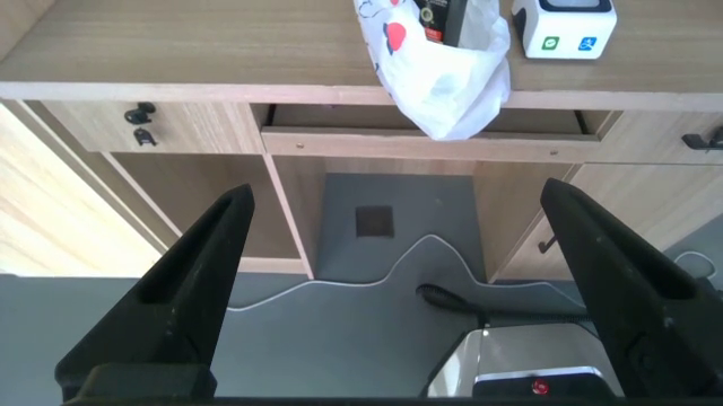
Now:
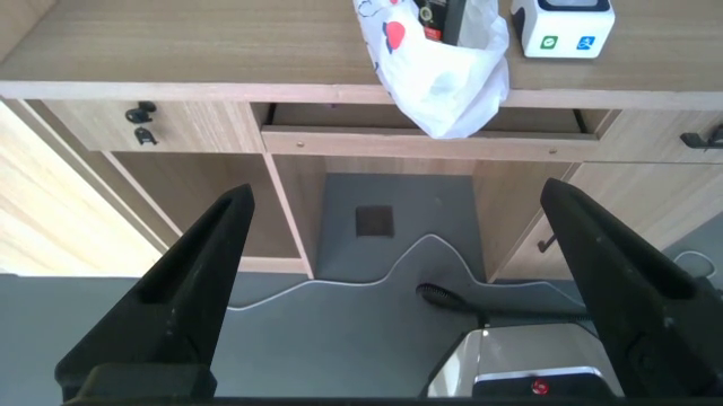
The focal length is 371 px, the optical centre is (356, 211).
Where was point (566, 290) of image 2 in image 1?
[566, 290]
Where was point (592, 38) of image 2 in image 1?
[594, 39]
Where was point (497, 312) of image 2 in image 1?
[497, 313]
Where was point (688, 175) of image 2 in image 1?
[690, 176]
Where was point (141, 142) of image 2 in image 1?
[141, 143]
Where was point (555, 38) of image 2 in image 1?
[556, 39]
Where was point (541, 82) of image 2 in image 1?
[542, 83]
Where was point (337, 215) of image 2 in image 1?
[337, 216]
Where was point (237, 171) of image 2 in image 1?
[237, 172]
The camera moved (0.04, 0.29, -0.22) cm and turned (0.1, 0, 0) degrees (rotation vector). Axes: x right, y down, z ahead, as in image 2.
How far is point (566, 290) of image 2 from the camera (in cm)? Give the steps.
Same point in image 1: (566, 290)
Lens distortion: small
Without the rotation = (566, 290) rotated by (-0.1, 0, 0) degrees = (566, 291)
Shift in y = 291 − 290 = 1 px, too small to triangulate
Depth ≈ 104.9 cm
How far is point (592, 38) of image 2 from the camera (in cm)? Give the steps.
Same point in image 1: (594, 39)
Lens distortion: small
Without the rotation = (594, 39) rotated by (-0.1, 0, 0) degrees = (594, 40)
Shift in x = 594 − 592 = 2 px, too small to triangulate
Depth ≈ 46.5 cm
